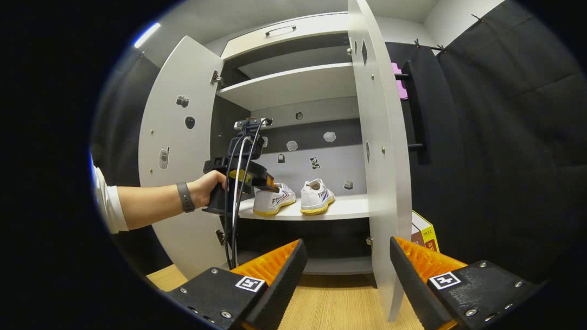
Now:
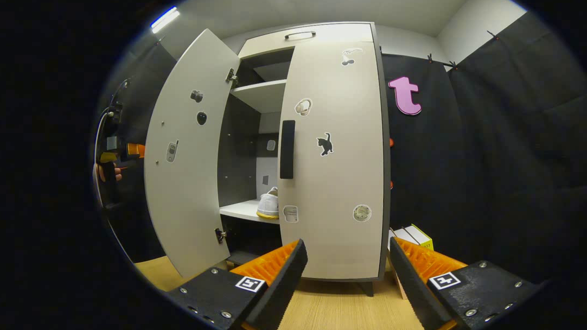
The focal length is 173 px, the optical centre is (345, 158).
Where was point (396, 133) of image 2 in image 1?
hidden
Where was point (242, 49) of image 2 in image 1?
[224, 51]
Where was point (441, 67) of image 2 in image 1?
[429, 51]
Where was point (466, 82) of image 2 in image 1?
[456, 64]
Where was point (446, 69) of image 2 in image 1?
[435, 52]
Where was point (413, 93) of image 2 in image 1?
[403, 78]
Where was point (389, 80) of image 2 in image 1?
hidden
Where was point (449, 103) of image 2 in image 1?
[440, 86]
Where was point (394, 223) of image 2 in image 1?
hidden
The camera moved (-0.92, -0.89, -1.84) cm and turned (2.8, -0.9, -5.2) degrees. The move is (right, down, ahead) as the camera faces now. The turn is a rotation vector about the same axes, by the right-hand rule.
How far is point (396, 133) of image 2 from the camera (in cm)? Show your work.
In image 1: hidden, so can't triangulate
Depth ≈ 92.7 cm
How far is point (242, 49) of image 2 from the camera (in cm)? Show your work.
In image 1: (224, 51)
Lens distortion: too large to triangulate
Depth ≈ 47.9 cm
